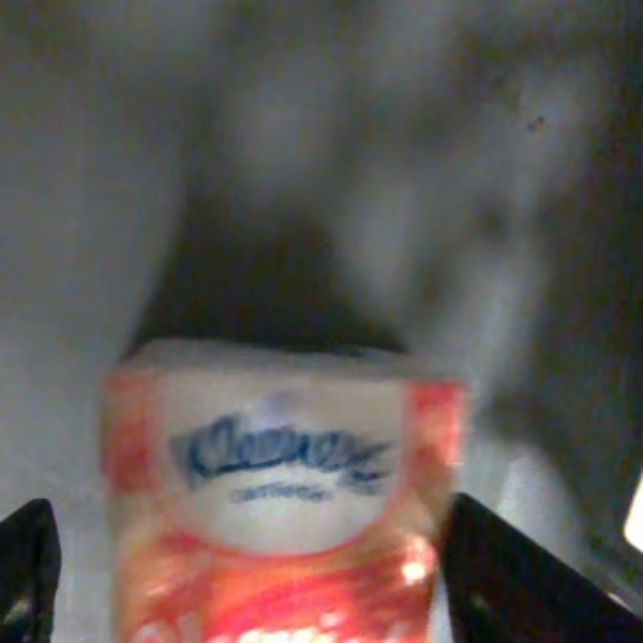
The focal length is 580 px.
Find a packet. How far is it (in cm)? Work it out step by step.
Position in the image: (281, 452)
Opposite edges: (109, 492), (450, 492)
Size in the image = 450 - 109 = 341 px
Actual size: about 4.7 cm
Distance from the camera = focal length * actual size / size in the image = 580 * 4.7 / 341 = 8.0 cm
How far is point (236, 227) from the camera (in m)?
0.098
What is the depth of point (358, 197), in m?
0.098
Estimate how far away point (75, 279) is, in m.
0.098
